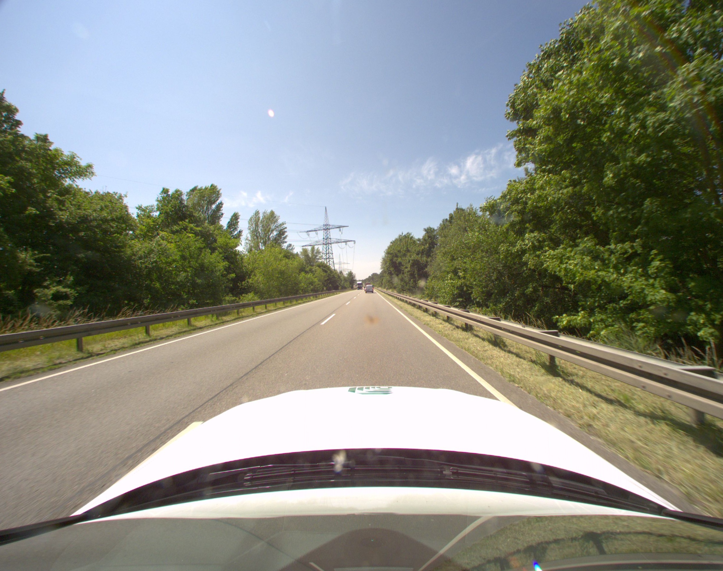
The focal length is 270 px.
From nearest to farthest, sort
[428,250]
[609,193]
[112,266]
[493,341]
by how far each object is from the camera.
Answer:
1. [493,341]
2. [609,193]
3. [112,266]
4. [428,250]

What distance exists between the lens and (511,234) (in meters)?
12.9

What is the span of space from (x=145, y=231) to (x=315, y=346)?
66.5ft

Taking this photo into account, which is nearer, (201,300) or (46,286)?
(46,286)

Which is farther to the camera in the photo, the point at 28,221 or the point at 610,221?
the point at 28,221

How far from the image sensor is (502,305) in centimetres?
1372

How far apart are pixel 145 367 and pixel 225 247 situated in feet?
91.9

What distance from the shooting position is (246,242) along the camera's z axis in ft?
193

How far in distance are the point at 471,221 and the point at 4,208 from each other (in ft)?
69.0

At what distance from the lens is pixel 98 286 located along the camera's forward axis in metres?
12.0

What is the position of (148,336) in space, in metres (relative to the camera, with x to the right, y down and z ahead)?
(-6.93, 1.64, 8.61)

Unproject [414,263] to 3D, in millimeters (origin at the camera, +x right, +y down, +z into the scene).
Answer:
(6428, -2728, 36228)

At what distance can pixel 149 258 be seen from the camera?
1444cm

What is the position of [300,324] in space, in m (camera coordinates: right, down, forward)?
(-2.71, 1.64, 11.15)

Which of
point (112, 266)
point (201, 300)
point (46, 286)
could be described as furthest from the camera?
point (201, 300)

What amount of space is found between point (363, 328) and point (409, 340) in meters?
2.49

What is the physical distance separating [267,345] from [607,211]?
934cm

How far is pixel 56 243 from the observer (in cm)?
1271

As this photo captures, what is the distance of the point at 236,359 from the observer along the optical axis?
5678mm

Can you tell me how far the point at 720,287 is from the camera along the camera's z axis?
5643 mm

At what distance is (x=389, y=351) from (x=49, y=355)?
25.3 ft

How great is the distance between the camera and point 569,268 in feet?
24.6

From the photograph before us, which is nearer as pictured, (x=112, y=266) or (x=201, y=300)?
(x=112, y=266)
